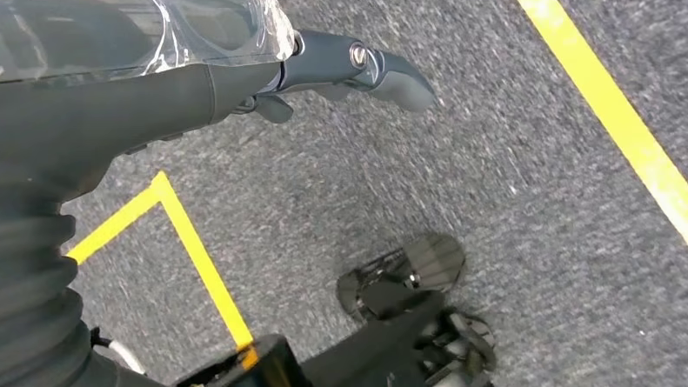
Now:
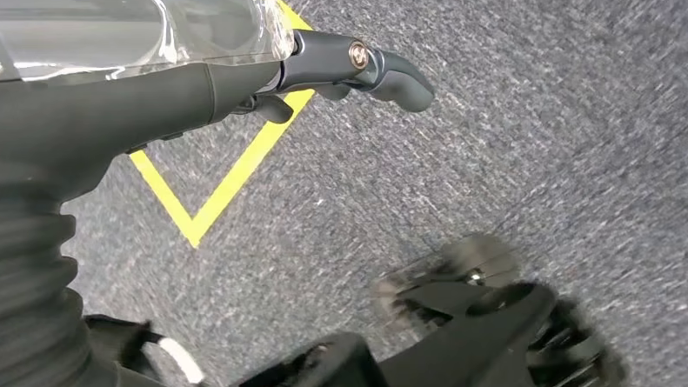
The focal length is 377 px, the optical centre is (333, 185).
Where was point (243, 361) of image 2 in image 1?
[189, 355]
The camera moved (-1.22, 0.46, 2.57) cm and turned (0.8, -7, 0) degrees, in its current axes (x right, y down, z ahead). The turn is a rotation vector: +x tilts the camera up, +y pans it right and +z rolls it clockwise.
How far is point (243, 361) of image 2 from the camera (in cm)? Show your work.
Same point in image 1: (189, 355)
Lens distortion: small
Without the rotation = (189, 355) rotated by (-0.8, 7, 0) degrees = (239, 355)
Disparity in y = 355 - 361 = -6 px, too small to triangulate
Estimated depth ≈ 45.9 cm
